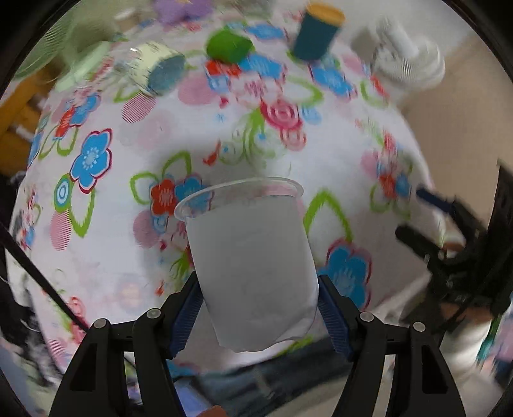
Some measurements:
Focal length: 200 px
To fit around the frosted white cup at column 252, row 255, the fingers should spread 60 millimetres.
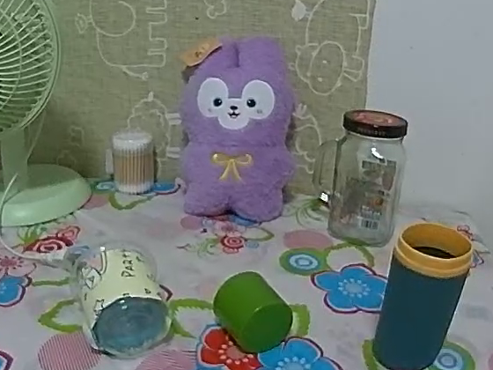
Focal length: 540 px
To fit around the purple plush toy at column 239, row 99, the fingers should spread 123 millimetres.
